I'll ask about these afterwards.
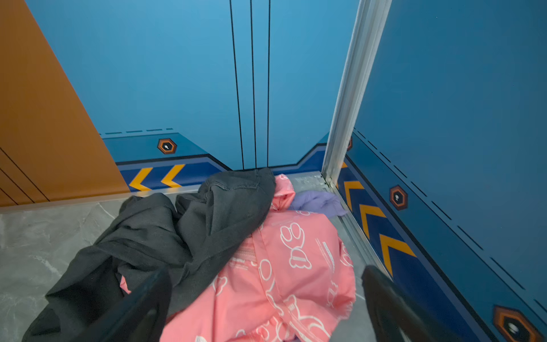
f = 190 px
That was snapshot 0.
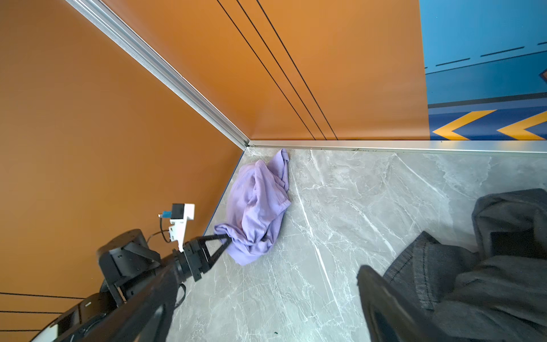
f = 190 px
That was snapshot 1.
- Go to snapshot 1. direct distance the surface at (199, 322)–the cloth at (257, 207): 34 cm
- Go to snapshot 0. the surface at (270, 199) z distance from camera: 35 cm
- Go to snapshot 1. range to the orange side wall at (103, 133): 52 cm
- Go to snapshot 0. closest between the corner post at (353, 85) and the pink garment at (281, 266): the pink garment
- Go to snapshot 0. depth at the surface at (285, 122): 51 cm
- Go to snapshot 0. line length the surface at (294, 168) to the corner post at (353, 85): 27 cm
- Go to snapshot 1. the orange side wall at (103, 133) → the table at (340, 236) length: 65 cm
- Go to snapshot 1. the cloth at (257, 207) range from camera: 47 cm
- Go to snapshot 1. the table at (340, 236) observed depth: 40 cm
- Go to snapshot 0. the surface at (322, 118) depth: 52 cm
